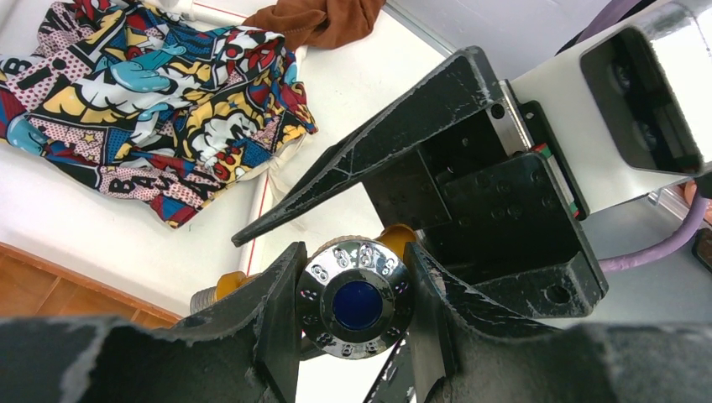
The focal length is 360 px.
### Please report the distance between the lens and the point at column 416, row 69. (in inches) A rough figure will do. Don't use digits.
Twenty-five inches

### Please report the distance between the lens and the point at column 567, row 192. (in inches) A rough figure will do. Don't use digits.
Six inches

### Please report the distance between the lens and the point at column 92, row 256. (in inches) A rough figure will do. Don't use digits.
Seventeen inches

### Please report the distance between the lens and the point at column 520, row 258. (in inches) A rough figure will do. Don't use digits.
Six inches

### Please report the distance between the lens and the point at column 489, row 286. (in inches) A rough figure will do. Don't use digits.
Six inches

### Please report the distance between the lens and the point at column 50, row 213. (in inches) A rough figure will do. Don't use digits.
Seventeen inches

### How far into the scene is the point at column 177, row 56, counting from the camera? (in inches) A rough figure will do. Don't use digits.
Nineteen inches

